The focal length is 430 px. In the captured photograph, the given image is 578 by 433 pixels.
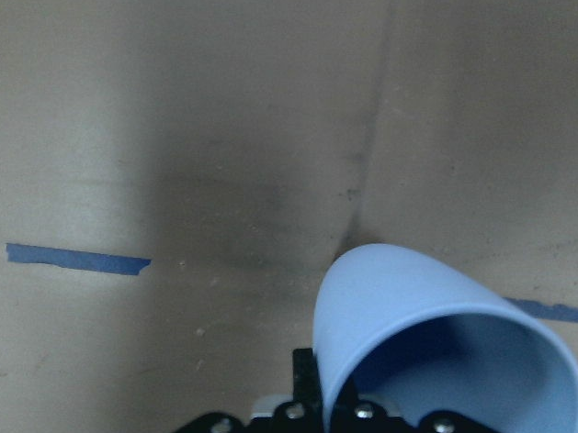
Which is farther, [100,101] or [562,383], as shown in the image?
[100,101]

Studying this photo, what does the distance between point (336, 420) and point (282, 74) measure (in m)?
0.155

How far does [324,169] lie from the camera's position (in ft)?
0.711

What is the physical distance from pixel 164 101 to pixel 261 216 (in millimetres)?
74

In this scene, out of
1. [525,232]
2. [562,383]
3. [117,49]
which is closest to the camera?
[562,383]

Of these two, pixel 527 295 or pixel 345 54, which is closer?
pixel 345 54

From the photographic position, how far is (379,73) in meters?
0.207

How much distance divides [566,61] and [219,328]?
0.226m

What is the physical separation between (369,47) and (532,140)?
9.6 cm

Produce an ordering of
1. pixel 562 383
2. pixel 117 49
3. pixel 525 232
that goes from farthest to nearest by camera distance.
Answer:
pixel 525 232 > pixel 117 49 > pixel 562 383

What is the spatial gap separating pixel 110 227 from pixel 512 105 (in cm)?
21.4

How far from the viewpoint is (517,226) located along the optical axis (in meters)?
0.226

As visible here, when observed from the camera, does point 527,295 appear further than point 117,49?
Yes

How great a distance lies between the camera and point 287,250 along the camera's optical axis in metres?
0.226

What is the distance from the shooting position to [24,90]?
0.205 m

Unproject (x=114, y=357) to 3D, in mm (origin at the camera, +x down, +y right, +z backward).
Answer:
(79, -97, -238)

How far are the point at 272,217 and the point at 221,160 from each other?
39 mm

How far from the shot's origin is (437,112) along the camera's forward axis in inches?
8.33

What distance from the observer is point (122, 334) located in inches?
9.24

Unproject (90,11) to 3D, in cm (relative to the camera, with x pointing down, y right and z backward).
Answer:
(-9.6, -9.2, -19.7)

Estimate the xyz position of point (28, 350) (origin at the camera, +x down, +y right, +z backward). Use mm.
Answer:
(75, -145, -236)

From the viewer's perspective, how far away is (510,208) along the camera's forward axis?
224mm

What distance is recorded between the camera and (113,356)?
238mm
